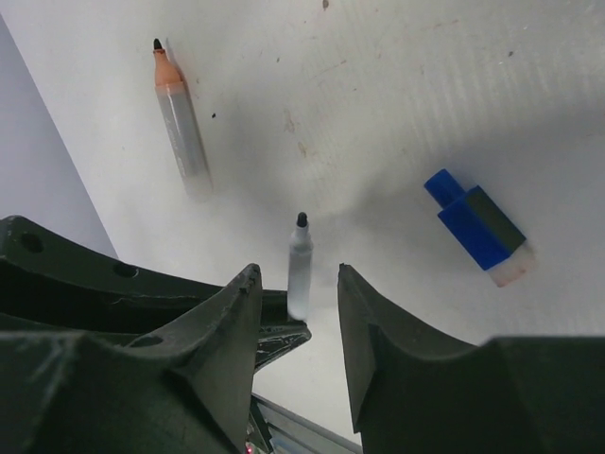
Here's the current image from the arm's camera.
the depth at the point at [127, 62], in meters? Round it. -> 0.28m.
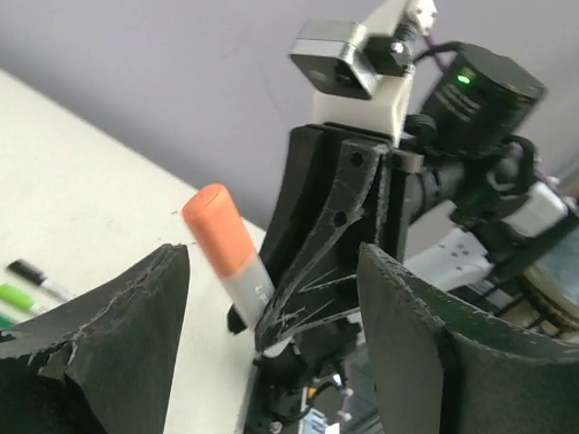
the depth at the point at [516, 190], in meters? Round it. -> 0.34m.
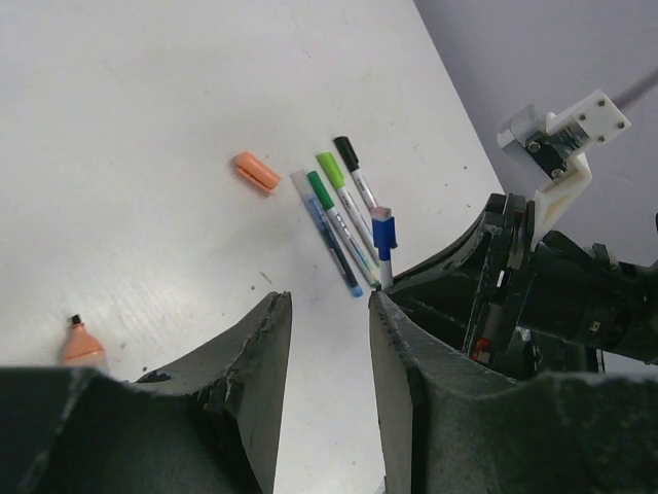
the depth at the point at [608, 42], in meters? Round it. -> 0.54m.
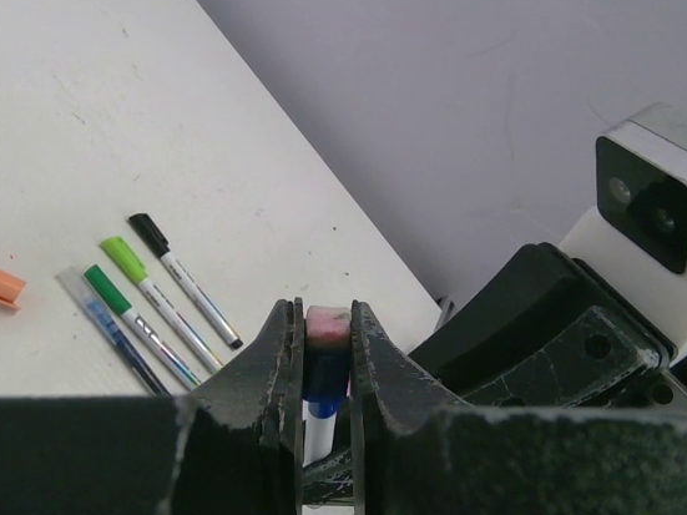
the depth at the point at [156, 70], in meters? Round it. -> 0.51m.
